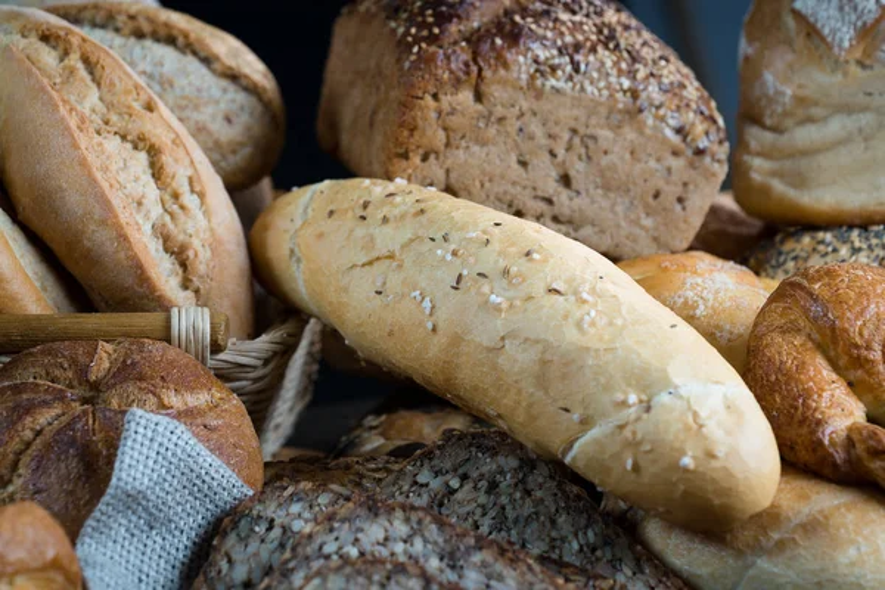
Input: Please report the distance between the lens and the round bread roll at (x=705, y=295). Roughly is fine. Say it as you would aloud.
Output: Four hundred eighty-three millimetres
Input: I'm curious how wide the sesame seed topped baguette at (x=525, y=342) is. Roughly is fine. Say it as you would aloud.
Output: Sixty-three millimetres
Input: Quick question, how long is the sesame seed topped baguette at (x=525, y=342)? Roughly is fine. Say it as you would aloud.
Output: One hundred eighty-four millimetres
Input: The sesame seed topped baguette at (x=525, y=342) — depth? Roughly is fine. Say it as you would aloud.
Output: Four hundred seven millimetres
